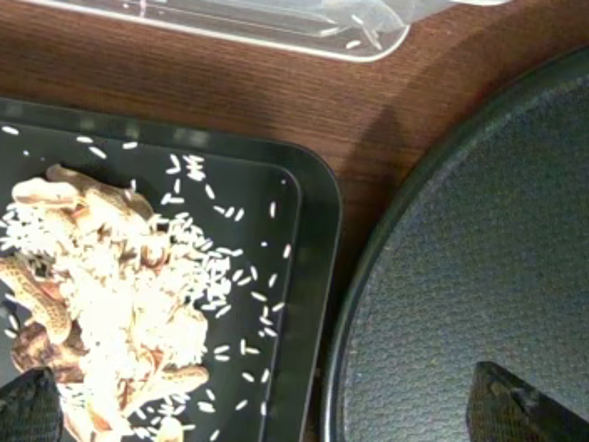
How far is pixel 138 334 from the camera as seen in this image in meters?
0.239

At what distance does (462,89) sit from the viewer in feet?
0.857

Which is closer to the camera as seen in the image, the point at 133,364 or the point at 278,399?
the point at 133,364

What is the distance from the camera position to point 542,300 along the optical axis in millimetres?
276

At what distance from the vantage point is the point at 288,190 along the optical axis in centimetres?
25.3

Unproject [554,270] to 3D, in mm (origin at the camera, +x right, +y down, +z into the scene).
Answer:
(128, 24, 275)

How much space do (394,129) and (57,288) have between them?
16.7 centimetres

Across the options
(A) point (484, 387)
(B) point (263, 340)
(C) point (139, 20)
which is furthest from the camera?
(B) point (263, 340)

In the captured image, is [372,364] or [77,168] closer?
[77,168]

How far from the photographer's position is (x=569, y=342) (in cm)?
28.1

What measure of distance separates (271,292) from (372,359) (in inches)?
2.35

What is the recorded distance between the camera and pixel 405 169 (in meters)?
0.261

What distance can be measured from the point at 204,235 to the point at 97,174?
0.055 meters

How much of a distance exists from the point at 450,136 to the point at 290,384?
5.37 inches

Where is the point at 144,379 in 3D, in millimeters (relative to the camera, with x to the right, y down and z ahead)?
(-68, 71, 244)

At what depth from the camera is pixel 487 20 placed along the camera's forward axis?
259mm

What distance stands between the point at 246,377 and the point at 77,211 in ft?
0.359

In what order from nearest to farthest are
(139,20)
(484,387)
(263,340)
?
1. (484,387)
2. (139,20)
3. (263,340)

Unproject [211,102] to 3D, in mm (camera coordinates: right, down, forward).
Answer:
(-38, -54, 245)

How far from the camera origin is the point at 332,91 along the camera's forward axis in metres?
0.252

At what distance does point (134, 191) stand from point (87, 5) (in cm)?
8.4

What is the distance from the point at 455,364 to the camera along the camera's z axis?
274mm
